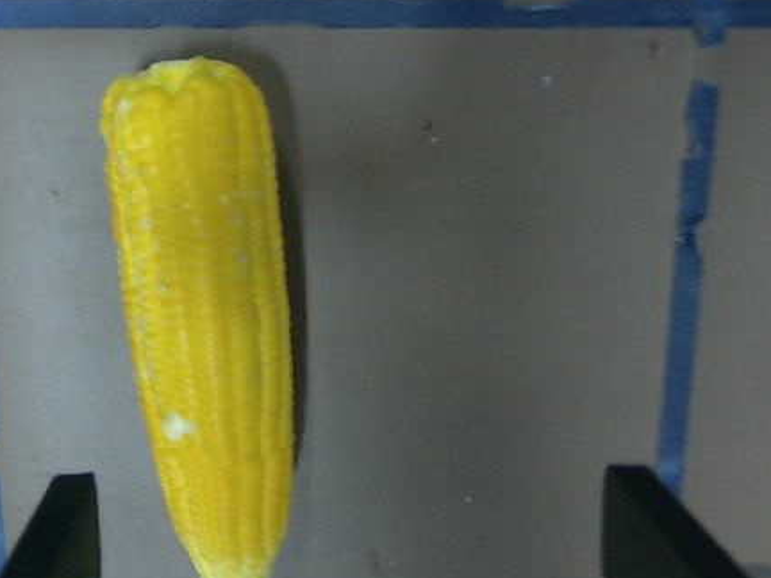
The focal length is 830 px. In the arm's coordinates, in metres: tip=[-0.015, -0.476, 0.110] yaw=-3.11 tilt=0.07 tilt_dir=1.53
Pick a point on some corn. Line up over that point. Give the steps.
Corn: pixel (193, 186)
Where the gripper would land: (320, 298)
Offset right in the picture ≈ -0.036 m
Offset up in the picture ≈ 0.047 m
Picture right, in the arm's axes = (cos(yaw), sin(yaw)) = (cos(-3.11), sin(-3.11)) = (-1.000, -0.032)
Picture up, in the arm's axes = (-sin(yaw), cos(yaw)) = (0.032, -1.000)
Move = offset right × picture right + offset up × picture up = -0.036 × (-1.000, -0.032) + 0.047 × (0.032, -1.000) = (0.038, -0.046) m
Target = tip + move = (-0.015, -0.476) + (0.038, -0.046) = (0.023, -0.522) m
Length of the move = √(0.038² + (-0.046)²) = 0.060 m
Already lined up (within 0.02 m)? 0.060 ≥ 0.02, so no
